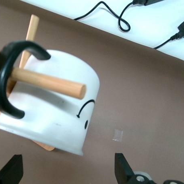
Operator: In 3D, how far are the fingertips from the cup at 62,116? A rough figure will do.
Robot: Something like 2 in.
